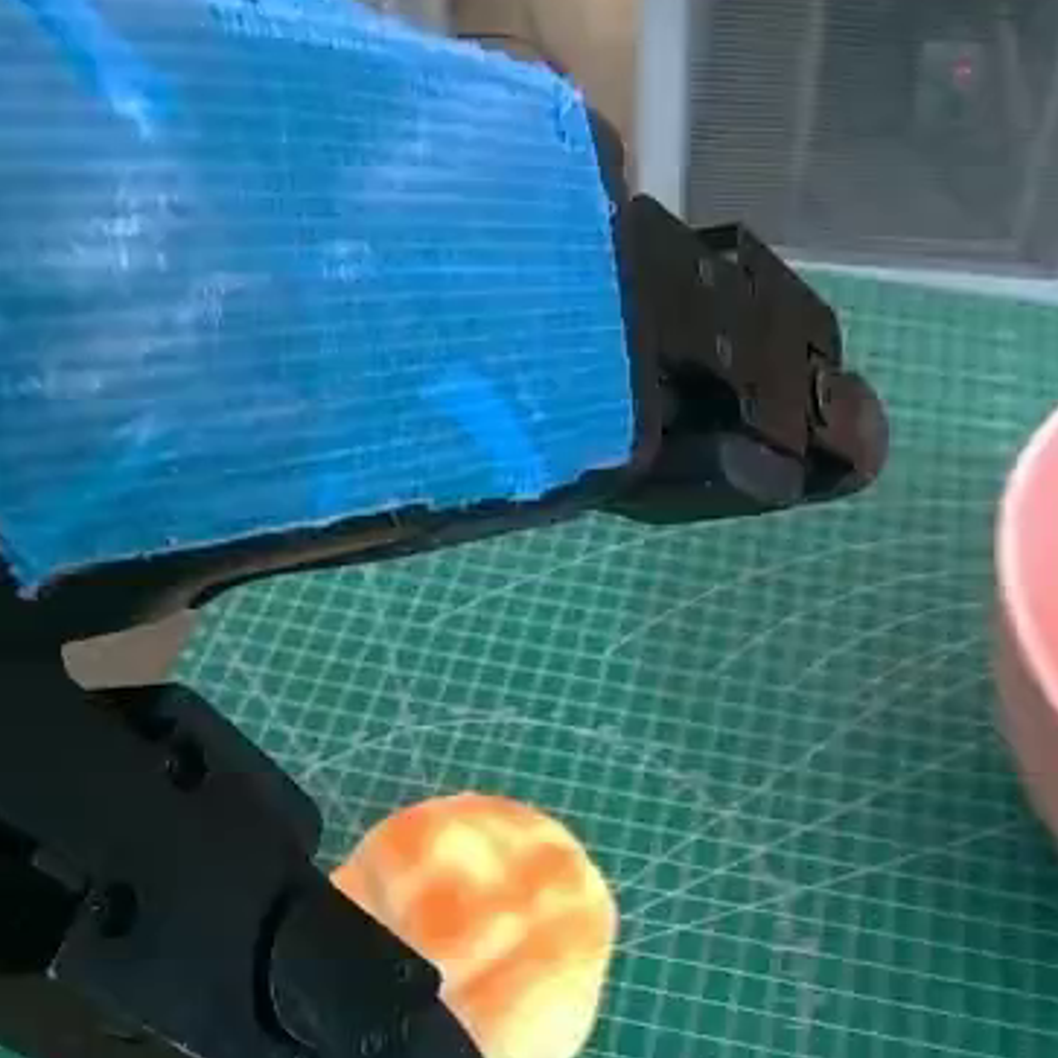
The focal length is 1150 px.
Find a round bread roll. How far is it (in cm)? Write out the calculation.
Position in the image: (491, 890)
Edge pixels: (412, 805), (589, 1032)
Size in the image = √((589 - 412)² + (1032 - 805)²) = 288 px
True size ≈ 7.2 cm
Distance from the camera = focal length · true size / size in the image = 1150 · 7.2 / 288 = 28.8 cm
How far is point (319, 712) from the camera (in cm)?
35.9
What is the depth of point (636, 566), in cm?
39.8
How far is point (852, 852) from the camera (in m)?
0.333
